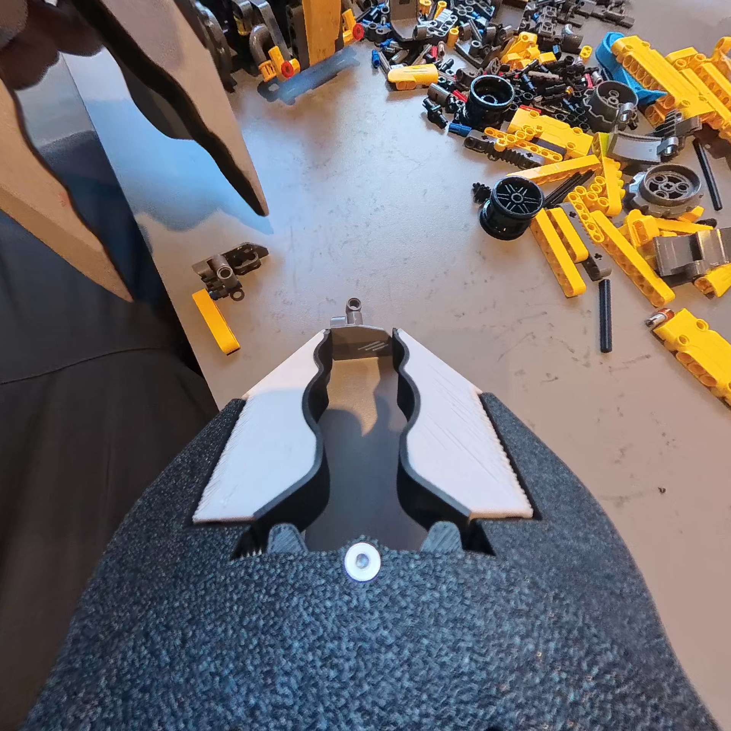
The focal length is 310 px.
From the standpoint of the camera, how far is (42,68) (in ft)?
0.476

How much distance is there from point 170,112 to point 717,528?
329mm

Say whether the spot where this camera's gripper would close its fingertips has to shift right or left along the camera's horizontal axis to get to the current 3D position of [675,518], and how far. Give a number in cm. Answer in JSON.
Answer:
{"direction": "right", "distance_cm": 14.9}

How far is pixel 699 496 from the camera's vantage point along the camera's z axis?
15.1cm

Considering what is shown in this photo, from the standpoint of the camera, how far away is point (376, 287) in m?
0.179

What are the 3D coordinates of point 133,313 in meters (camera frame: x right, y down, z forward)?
(-0.198, -0.044, 0.262)

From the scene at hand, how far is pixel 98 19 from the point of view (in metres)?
0.109

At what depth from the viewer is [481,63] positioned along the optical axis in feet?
0.782

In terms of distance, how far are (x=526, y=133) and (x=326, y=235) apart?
0.157m

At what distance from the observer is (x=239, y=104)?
0.218m

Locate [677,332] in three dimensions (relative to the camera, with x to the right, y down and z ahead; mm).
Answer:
(173, -18, 170)

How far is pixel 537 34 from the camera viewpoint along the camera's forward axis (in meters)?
0.252

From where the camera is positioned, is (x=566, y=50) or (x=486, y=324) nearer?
(x=486, y=324)

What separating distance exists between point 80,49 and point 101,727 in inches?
9.35

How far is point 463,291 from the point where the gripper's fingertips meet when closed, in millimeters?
72

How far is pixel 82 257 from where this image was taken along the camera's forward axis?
0.387ft

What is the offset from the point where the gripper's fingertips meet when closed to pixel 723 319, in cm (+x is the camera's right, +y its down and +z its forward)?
(21.4, -1.4, 3.0)

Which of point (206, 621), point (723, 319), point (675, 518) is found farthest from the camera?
point (723, 319)

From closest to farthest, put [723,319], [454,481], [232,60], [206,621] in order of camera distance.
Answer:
[206,621]
[454,481]
[723,319]
[232,60]

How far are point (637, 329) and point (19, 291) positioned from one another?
43.8 cm

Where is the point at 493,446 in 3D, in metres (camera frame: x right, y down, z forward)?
(0.033, 0.021, 0.078)

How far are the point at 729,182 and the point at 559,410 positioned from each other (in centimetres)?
22.7

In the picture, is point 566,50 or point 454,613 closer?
point 454,613

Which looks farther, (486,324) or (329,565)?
(486,324)

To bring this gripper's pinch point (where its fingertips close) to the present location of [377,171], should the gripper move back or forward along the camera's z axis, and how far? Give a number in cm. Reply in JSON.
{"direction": "forward", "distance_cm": 5.3}

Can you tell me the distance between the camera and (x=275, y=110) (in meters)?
0.218

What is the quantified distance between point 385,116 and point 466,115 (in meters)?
0.058
